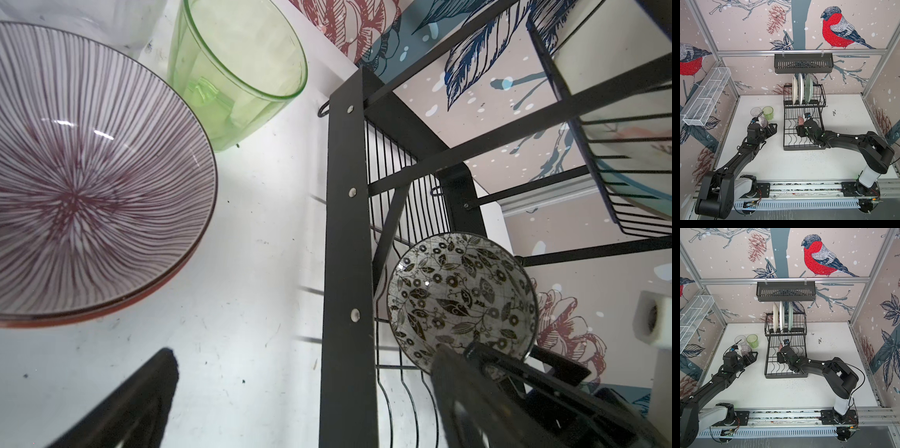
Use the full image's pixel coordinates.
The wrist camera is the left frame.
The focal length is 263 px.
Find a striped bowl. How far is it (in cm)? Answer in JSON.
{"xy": [52, 174], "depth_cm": 13.0}
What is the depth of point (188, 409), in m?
0.159
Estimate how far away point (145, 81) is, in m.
0.133
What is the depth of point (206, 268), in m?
0.191
